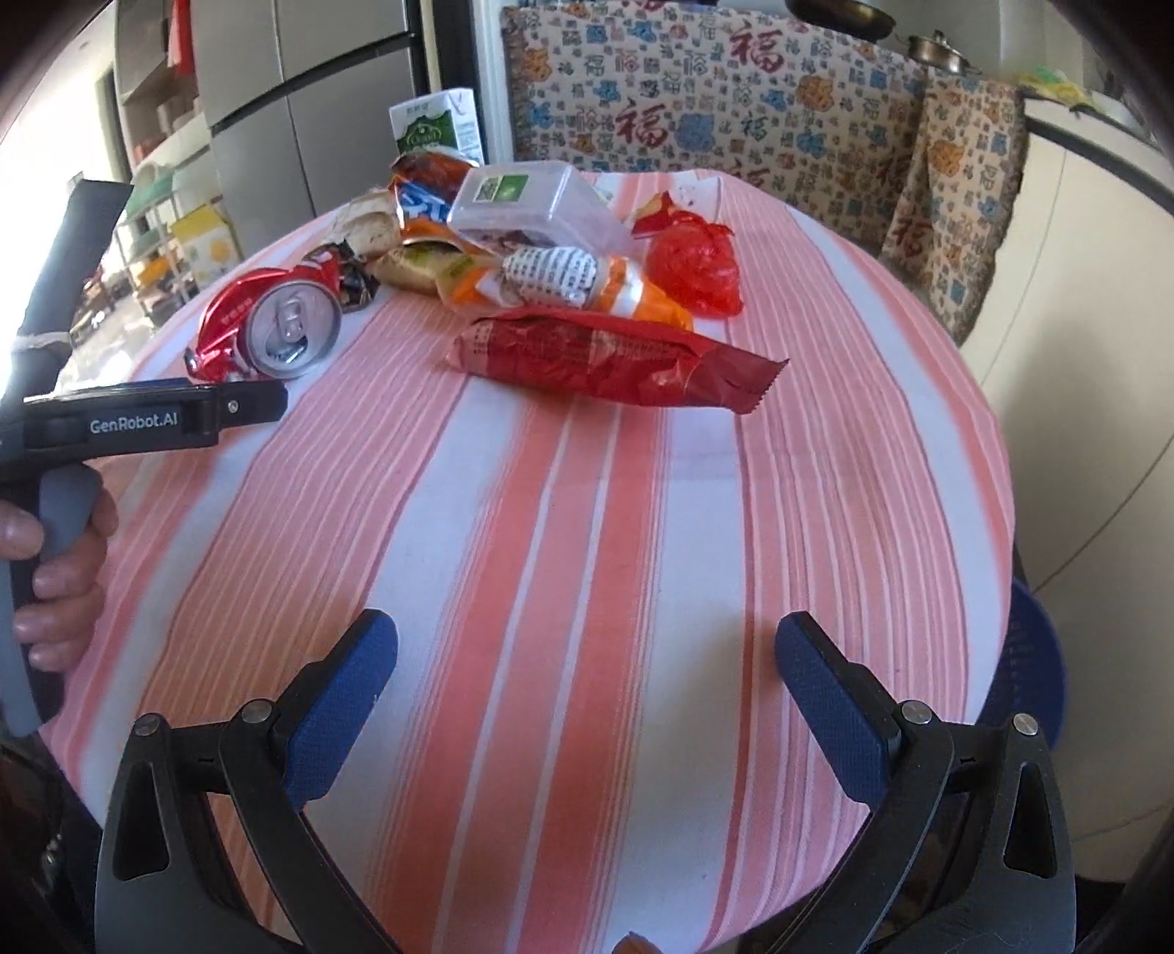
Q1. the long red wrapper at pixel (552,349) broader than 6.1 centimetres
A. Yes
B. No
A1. B. No

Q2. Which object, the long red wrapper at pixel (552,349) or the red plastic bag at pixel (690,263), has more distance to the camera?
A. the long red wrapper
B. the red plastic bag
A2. B. the red plastic bag

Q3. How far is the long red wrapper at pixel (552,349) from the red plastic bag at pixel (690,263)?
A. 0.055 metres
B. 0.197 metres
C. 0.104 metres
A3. C. 0.104 metres

